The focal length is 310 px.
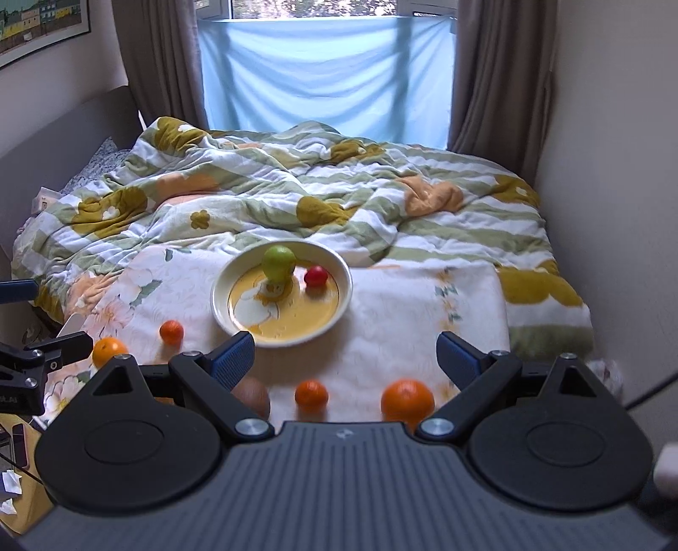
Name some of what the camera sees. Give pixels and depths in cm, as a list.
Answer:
- large orange (408, 401): 29.4 cm
- bowl (343, 297): 41.8 cm
- tangerine (312, 396): 31.1 cm

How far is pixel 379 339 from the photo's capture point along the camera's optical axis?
0.40 meters

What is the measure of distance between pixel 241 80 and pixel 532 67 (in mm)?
1415

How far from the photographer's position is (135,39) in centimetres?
107.6

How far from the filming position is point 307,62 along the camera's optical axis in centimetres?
132.0

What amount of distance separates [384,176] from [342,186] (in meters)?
0.15

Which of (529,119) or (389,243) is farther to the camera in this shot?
(529,119)

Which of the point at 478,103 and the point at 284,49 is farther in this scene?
the point at 284,49

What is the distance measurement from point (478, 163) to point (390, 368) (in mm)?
1096

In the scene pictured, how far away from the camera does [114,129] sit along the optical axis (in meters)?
1.23

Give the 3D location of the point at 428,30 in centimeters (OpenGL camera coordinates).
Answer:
(38.9, 105.1, -112.8)

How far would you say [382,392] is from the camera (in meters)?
0.34

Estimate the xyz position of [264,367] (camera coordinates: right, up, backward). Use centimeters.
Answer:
(-9.7, -13.2, -36.6)

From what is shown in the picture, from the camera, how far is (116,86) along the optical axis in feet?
3.99

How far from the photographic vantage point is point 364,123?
4.880ft

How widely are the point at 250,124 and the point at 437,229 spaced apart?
48.82 inches

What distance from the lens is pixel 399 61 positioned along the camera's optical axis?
1258 mm

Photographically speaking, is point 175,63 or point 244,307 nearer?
point 244,307
